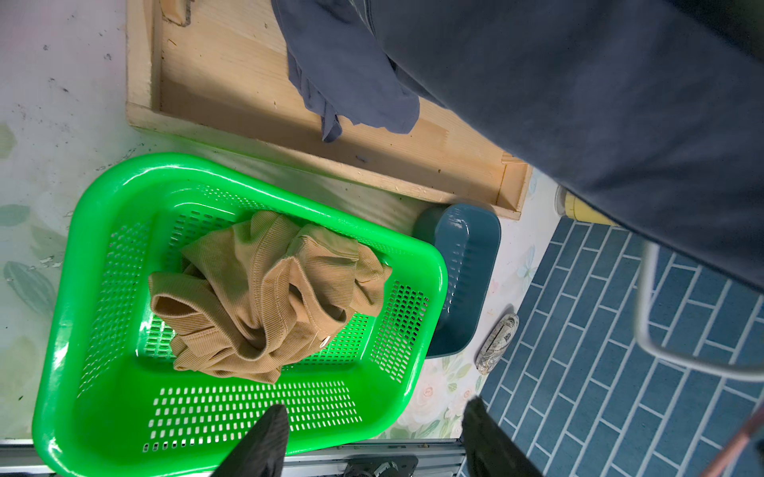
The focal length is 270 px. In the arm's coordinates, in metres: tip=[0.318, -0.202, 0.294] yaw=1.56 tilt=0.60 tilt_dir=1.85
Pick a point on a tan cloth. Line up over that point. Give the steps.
Tan cloth: pixel (274, 284)
Going straight down, the gripper lands at: (259, 256)
Offset right in the image: about 0.009 m
Offset up in the image: about -0.025 m
Image right, in the arm's axes = (cos(yaw), sin(yaw)) = (cos(1.56), sin(1.56)) = (0.011, 1.000)
Image up, in the arm's axes = (-sin(yaw), cos(yaw)) = (-1.000, 0.011)
Move = offset right * image right + offset up * image up = 0.009 * (0.011, 1.000) + (-0.025) * (-1.000, 0.011) = (0.025, 0.009) m
Target = tip + move = (0.318, -0.202) + (0.025, 0.009) = (0.343, -0.193) m
Length of the move = sqrt(0.025^2 + 0.009^2) = 0.027 m
Lined up before the move (within 0.02 m)? 0.027 >= 0.02, so no
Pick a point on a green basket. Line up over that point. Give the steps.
Green basket: pixel (128, 416)
Going straight down, the gripper lands at: (259, 256)
Offset right in the image: about -0.128 m
Offset up in the image: about -0.133 m
Image right, in the arm's axes = (cos(yaw), sin(yaw)) = (cos(1.56), sin(1.56)) = (0.011, 1.000)
Image up, in the arm's axes = (-sin(yaw), cos(yaw)) = (-1.000, 0.011)
Move = offset right * image right + offset up * image up = -0.128 * (0.011, 1.000) + (-0.133) * (-1.000, 0.011) = (0.132, -0.129) m
Target = tip + move = (0.318, -0.202) + (0.132, -0.129) = (0.450, -0.331) m
Length of the move = sqrt(0.132^2 + (-0.129)^2) = 0.185 m
Lined up before the move (within 0.02 m)? 0.185 >= 0.02, so no
